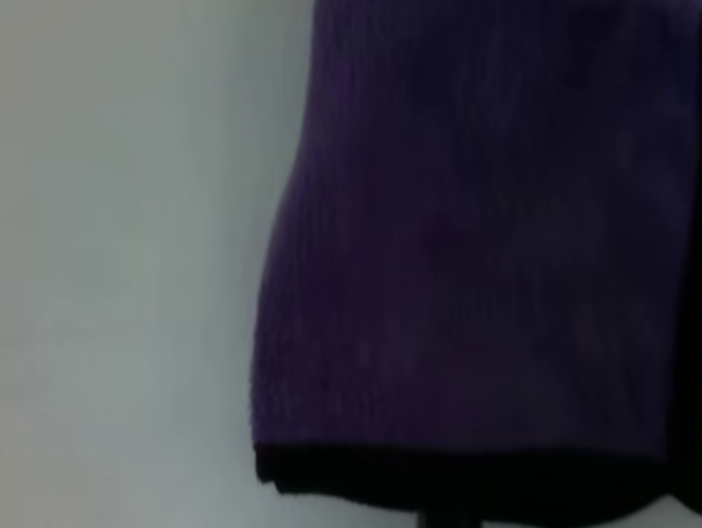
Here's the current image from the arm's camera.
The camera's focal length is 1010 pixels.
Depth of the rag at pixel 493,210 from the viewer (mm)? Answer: 226 mm.
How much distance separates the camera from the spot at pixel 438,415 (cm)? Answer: It's roughly 22.8 cm from the lens.
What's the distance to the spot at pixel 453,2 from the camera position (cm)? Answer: Its depth is about 21.9 cm.
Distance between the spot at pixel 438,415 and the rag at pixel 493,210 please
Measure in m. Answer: Just about 0.048 m.
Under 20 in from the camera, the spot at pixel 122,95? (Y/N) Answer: Y
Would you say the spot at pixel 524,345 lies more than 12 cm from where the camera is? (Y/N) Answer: Y
